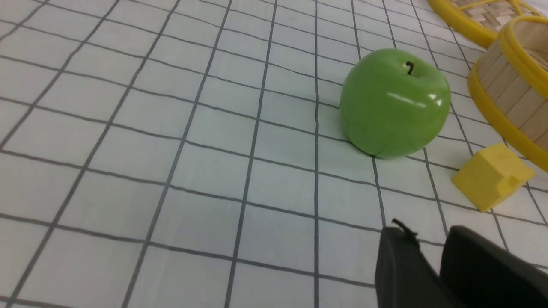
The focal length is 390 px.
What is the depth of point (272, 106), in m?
0.316
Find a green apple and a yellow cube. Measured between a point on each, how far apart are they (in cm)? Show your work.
Green apple: pixel (394, 103), depth ≈ 26.3 cm
Yellow cube: pixel (492, 175), depth ≈ 28.6 cm
Offset in the image plane ≈ 9.4 cm
Depth offset = 28.6 − 26.3 = 2.3 cm
Distance = √(offset in the image plane² + depth offset²) = √(9.4² + 2.3²) = 9.7 cm
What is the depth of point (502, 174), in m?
0.280
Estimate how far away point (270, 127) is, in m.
0.299
